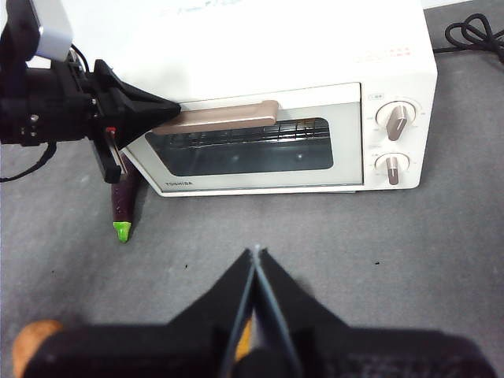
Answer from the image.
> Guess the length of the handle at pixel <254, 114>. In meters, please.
0.12
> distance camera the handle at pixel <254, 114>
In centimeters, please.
35
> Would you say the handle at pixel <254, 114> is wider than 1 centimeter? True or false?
True.
